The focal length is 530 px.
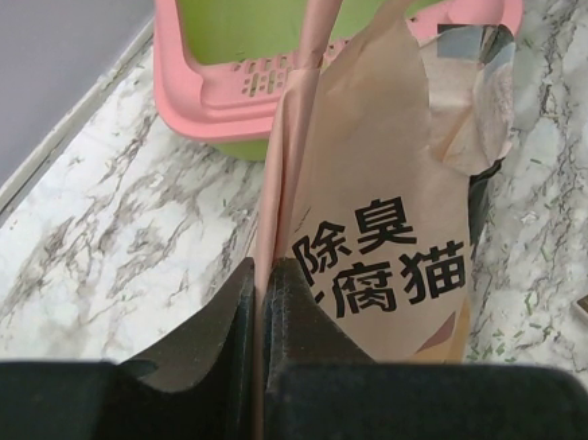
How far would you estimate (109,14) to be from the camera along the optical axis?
565 millimetres

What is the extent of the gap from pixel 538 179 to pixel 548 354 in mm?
125

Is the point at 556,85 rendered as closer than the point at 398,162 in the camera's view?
No

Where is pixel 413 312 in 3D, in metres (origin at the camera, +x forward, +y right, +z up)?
(0.224, 0.051, -0.039)

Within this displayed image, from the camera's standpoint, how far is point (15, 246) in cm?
50.1

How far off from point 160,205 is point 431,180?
322 mm

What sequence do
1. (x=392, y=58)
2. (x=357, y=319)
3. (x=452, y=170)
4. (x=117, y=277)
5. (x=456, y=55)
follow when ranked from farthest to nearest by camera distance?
(x=117, y=277) → (x=456, y=55) → (x=357, y=319) → (x=452, y=170) → (x=392, y=58)

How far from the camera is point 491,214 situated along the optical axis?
377 mm

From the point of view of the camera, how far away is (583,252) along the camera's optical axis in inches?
13.71

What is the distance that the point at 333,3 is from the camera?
5.02 inches

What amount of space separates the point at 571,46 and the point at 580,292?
0.208 meters

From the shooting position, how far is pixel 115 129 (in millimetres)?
531

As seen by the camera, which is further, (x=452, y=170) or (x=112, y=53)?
(x=112, y=53)

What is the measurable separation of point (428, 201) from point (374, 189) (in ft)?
0.073

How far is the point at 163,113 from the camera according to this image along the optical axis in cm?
39.7

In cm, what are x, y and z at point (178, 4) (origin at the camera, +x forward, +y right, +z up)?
(40.4, -9.0, 16.8)

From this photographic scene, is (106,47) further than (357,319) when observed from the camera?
Yes

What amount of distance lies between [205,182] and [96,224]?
110mm

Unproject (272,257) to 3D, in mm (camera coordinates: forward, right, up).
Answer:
(135, -5, -10)

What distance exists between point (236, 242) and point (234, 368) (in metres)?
0.357

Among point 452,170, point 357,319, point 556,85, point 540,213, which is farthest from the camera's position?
point 556,85

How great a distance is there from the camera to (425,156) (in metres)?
0.191

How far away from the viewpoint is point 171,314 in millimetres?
418
